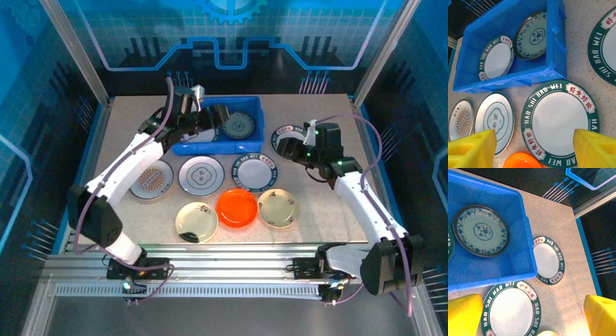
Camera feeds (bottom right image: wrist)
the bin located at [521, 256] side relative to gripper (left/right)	Left.
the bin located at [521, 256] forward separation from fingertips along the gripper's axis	25.9cm.
